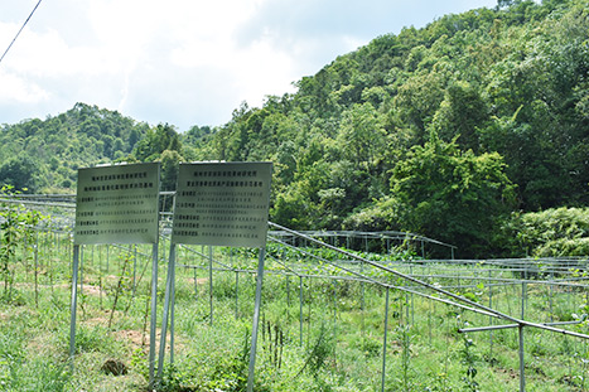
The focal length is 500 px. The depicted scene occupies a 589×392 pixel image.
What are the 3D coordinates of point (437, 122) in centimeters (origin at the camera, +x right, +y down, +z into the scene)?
(848, -436, 3038)

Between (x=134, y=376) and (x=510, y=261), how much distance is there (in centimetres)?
1225

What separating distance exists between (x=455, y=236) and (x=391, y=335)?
1624 centimetres

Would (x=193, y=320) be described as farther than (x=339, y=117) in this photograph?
No

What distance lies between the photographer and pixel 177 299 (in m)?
10.6

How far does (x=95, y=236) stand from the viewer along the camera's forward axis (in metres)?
5.20

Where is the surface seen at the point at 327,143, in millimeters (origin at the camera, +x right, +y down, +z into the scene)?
(2530, -4114, 39229)

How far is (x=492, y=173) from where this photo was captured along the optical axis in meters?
25.0

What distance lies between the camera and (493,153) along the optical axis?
84.4 ft

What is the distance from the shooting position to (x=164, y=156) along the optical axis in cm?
5415

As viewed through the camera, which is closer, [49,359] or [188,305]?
[49,359]

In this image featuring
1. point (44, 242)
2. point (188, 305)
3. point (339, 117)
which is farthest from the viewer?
point (339, 117)

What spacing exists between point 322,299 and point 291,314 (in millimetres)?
1891

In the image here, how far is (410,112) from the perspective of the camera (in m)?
34.1

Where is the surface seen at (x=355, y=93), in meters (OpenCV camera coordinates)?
(6.16, -10.44, 51.78)

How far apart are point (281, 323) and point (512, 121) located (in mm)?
22044

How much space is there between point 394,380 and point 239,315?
392cm

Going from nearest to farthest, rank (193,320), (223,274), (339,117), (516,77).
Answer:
(193,320), (223,274), (516,77), (339,117)

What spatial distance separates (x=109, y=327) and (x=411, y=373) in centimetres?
417

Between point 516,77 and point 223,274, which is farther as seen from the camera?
point 516,77

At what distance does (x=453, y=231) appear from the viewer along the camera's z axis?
24776 millimetres

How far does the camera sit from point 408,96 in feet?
112

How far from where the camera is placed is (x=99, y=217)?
17.2ft
